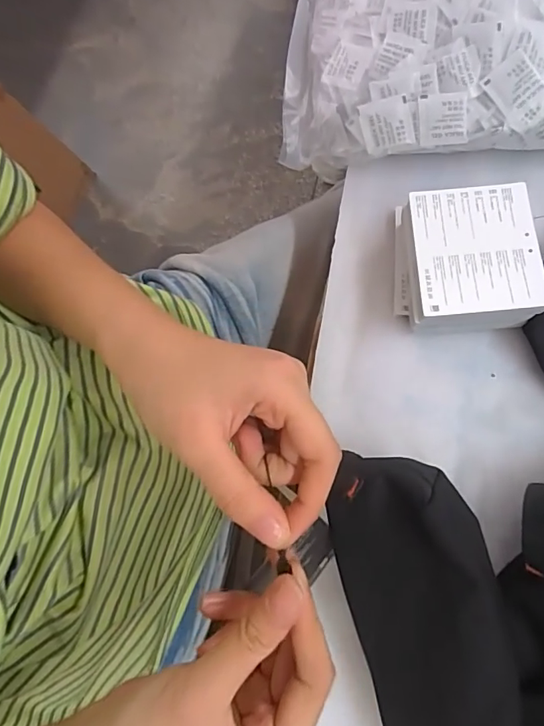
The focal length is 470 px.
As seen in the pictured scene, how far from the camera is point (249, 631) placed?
21.7cm

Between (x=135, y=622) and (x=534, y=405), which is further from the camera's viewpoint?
(x=135, y=622)

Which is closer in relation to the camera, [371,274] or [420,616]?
[420,616]

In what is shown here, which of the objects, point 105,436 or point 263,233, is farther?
point 263,233

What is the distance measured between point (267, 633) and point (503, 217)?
0.29 meters

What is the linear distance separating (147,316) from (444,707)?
0.28 meters

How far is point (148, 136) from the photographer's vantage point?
1.51 m

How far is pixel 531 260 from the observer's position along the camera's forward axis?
29.8 centimetres

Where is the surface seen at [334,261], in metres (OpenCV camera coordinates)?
(0.058, -0.092, 0.399)

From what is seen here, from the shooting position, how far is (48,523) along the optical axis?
1.047 ft

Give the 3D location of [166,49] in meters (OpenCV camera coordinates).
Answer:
(-0.345, -1.079, 1.554)

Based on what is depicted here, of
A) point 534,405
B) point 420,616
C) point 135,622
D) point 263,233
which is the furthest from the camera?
point 263,233

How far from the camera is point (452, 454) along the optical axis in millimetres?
351

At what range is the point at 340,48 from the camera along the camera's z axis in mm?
368

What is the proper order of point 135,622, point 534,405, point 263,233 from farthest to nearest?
point 263,233, point 135,622, point 534,405

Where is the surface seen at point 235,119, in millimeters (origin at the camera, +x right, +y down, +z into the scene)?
(-106, -781, 1436)

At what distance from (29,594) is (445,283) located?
0.31 metres

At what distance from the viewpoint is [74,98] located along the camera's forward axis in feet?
5.16

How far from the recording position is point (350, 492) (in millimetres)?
292

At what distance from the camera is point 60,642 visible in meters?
0.33

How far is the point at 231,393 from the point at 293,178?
1202 millimetres

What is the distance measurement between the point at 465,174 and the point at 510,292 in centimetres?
14.0

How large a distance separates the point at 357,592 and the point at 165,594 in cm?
15.3
